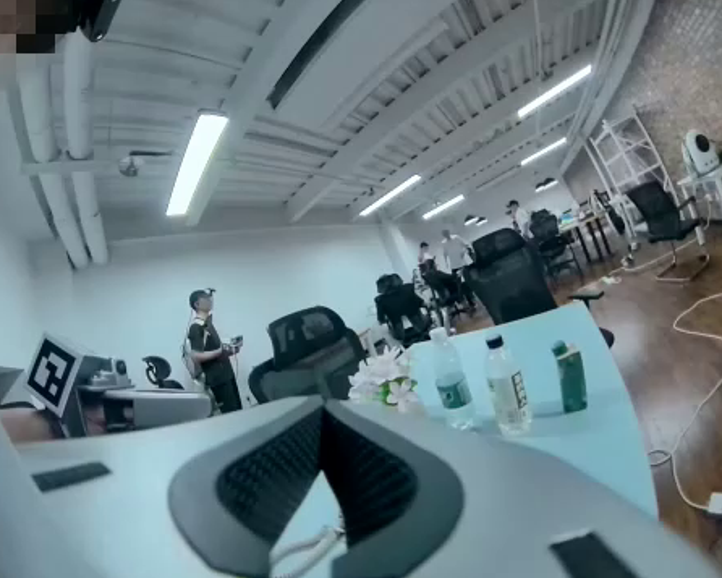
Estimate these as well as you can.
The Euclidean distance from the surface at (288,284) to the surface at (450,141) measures 3.67m.
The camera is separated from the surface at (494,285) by 1.43m.
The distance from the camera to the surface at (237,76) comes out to 1.39m.
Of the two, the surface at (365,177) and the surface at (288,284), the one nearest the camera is the surface at (288,284).
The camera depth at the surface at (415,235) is 5.15m.
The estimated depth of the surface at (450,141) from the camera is 3.78m.
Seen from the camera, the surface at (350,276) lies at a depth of 4.44m.
